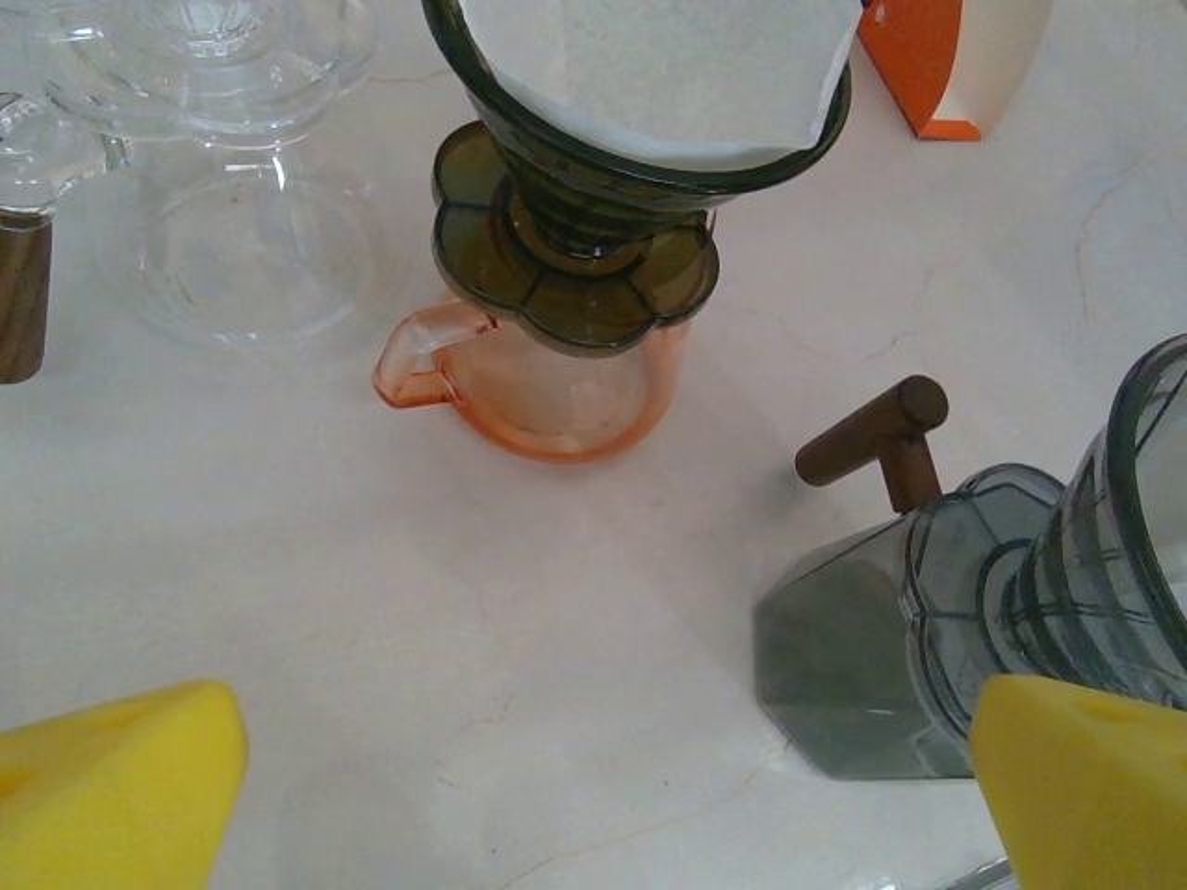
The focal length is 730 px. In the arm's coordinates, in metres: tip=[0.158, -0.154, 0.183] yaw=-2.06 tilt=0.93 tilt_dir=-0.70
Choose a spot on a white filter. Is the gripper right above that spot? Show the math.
White filter: at (650, 75)
Where the gripper would land: (468, 767)
Offset right in the picture ≈ 0.010 m
Offset up in the picture ≈ 0.122 m
Picture right, in the arm's axes = (cos(yaw), sin(yaw)) = (cos(-2.06), sin(-2.06)) = (-0.470, -0.883)
Picture up, in the arm's axes = (-sin(yaw), cos(yaw)) = (0.883, -0.470)
Move = offset right · picture right + offset up · picture up = 0.010 · (-0.470, -0.883) + 0.122 · (0.883, -0.470) = (0.103, -0.066) m
Target = tip + move = (0.158, -0.154) + (0.103, -0.066) = (0.261, -0.220) m
Length of the move = √(0.103² + (-0.066)²) = 0.122 m
Lined up (within 0.02 m)? 0.122 ≥ 0.02, so no
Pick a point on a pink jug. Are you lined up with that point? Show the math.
Pink jug: at (548, 390)
Where the gripper would land: (468, 767)
Offset right in the picture ≈ 0.022 m
Offset up in the picture ≈ 0.146 m
Picture right, in the arm's axes = (cos(yaw), sin(yaw)) = (cos(-2.06), sin(-2.06)) = (-0.470, -0.883)
Picture up, in the arm's axes = (-sin(yaw), cos(yaw)) = (0.883, -0.470)
Move = offset right · picture right + offset up · picture up = 0.022 · (-0.470, -0.883) + 0.146 · (0.883, -0.470) = (0.119, -0.088) m
Target = tip + move = (0.158, -0.154) + (0.119, -0.088) = (0.277, -0.242) m
Length of the move = √(0.119² + (-0.088)²) = 0.148 m
Lined up (within 0.02 m)? 0.148 ≥ 0.02, so no
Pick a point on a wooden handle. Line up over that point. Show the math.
Wooden handle: at (872, 436)
Where the gripper would land: (468, 767)
Offset right in the picture ≈ 0.125 m
Offset up in the picture ≈ 0.104 m
Picture right, in the arm's axes = (cos(yaw), sin(yaw)) = (cos(-2.06), sin(-2.06)) = (-0.470, -0.883)
Picture up, in the arm's axes = (-sin(yaw), cos(yaw)) = (0.883, -0.470)
Move = offset right · picture right + offset up · picture up = 0.125 · (-0.470, -0.883) + 0.104 · (0.883, -0.470) = (0.033, -0.159) m
Target = tip + move = (0.158, -0.154) + (0.033, -0.159) = (0.191, -0.313) m
Length of the move = √(0.033² + (-0.159)²) = 0.162 m
Lined up already (within 0.02 m)? 0.162 ≥ 0.02, so no
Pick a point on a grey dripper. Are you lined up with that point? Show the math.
Grey dripper: at (928, 640)
Where the gripper would land: (468, 767)
Offset right in the picture ≈ 0.112 m
Offset up in the picture ≈ 0.029 m
Picture right, in the arm's axes = (cos(yaw), sin(yaw)) = (cos(-2.06), sin(-2.06)) = (-0.470, -0.883)
Picture up, in the arm's axes = (-sin(yaw), cos(yaw)) = (0.883, -0.470)
Move = offset right · picture right + offset up · picture up = 0.112 · (-0.470, -0.883) + 0.029 · (0.883, -0.470) = (-0.027, -0.113) m
Target = tip + move = (0.158, -0.154) + (-0.027, -0.113) = (0.131, -0.267) m
Length of the move = √((-0.027)² + (-0.113)²) = 0.116 m
Lined up (within 0.02 m)? 0.116 ≥ 0.02, so no
